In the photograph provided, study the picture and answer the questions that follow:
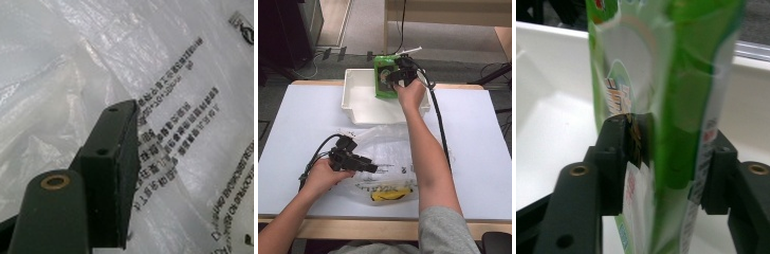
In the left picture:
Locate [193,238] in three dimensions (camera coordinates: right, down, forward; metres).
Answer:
(0.025, 0.041, 0.121)

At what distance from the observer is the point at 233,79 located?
0.516ft

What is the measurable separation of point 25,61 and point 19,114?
0.02 meters

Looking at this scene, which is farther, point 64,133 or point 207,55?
point 207,55

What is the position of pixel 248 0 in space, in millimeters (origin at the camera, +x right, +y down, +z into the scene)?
(69, -71, 178)

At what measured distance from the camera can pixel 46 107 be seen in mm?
115

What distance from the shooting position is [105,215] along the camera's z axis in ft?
0.26

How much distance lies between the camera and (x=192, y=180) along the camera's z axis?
132 mm

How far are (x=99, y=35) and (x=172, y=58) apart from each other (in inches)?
1.33

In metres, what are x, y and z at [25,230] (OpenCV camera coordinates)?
(-0.017, 0.018, 0.060)

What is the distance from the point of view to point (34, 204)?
66mm

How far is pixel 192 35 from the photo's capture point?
0.15 m

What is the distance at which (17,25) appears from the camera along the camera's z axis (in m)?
0.12

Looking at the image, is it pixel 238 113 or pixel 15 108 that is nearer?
pixel 15 108

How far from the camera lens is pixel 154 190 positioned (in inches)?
4.82

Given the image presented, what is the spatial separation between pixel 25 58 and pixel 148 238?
0.07 m

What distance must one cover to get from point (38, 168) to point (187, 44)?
0.288 ft

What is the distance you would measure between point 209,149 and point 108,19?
0.07 m

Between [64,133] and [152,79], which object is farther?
[152,79]

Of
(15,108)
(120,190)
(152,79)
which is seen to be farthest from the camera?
(152,79)

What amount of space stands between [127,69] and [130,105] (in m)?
0.04

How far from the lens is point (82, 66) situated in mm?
127

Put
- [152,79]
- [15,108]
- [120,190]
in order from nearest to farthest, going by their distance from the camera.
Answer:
1. [120,190]
2. [15,108]
3. [152,79]
